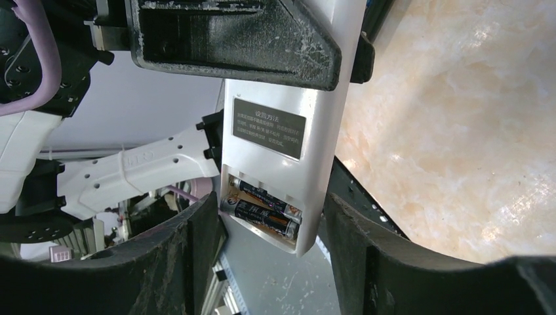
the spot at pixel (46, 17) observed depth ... 163 millimeters
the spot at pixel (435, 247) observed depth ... 293 millimeters
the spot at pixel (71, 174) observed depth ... 358 millimeters
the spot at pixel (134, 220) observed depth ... 2752 millimeters
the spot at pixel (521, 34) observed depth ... 224 millimeters
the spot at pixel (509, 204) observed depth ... 238 millimeters
